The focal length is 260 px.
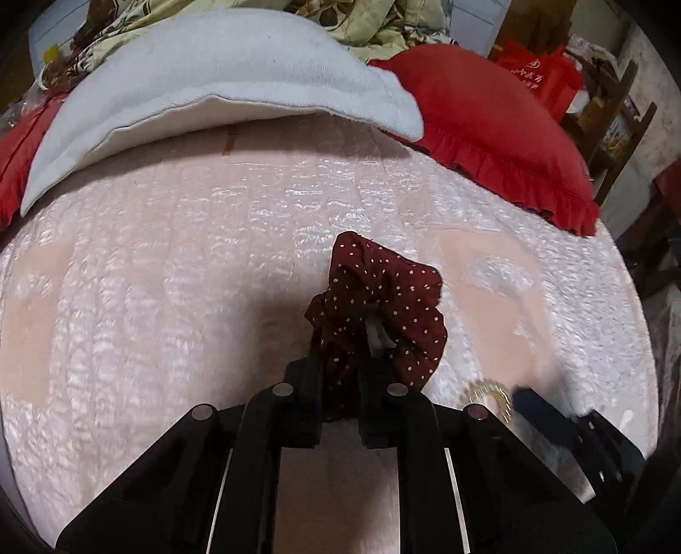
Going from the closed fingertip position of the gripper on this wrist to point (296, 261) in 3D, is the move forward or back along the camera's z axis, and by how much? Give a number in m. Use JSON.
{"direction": "forward", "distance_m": 0.024}

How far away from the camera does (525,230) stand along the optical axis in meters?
0.21

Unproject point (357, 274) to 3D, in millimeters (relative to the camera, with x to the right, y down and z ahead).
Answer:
(9, -2, 117)

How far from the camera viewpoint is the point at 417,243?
17.2 centimetres

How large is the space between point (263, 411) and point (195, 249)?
0.12 meters

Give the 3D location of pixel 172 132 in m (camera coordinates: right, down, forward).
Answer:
(-0.135, -0.120, 0.160)

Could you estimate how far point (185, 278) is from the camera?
0.14 m

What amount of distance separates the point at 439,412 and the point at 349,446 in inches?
2.55

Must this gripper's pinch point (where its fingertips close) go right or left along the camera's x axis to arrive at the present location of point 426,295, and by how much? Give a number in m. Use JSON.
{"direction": "right", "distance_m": 0.042}

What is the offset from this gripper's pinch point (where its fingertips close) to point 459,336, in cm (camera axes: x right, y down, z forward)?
(7.6, 0.1, 1.6)

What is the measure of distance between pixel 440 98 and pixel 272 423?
1.028ft

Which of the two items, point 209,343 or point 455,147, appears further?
point 455,147

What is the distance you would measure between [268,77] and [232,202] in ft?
0.30

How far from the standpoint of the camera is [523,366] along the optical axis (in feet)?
0.47

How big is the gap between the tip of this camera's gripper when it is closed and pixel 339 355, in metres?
0.03

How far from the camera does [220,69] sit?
0.12 metres

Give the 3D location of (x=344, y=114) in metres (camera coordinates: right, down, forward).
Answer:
(0.005, -0.109, 0.151)

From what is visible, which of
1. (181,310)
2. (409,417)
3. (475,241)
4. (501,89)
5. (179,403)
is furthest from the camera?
(501,89)

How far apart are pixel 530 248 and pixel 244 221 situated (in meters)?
0.25

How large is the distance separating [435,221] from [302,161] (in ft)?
0.37

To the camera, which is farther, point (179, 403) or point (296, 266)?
point (296, 266)

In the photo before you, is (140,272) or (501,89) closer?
(140,272)

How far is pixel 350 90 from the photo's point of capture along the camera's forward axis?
14.8 cm

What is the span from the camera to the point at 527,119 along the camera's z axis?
0.20 metres

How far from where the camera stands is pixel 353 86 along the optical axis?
14.8 cm

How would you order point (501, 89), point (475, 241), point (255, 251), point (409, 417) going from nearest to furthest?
point (409, 417), point (255, 251), point (475, 241), point (501, 89)

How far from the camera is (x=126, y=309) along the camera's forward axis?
122 mm
